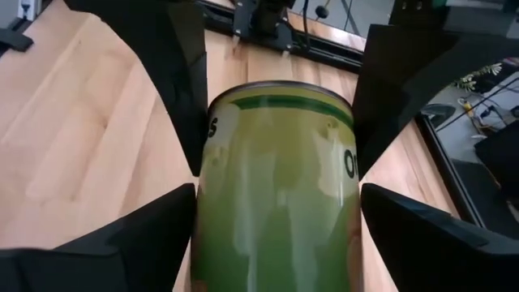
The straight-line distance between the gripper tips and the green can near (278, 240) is 3.4 centimeters.
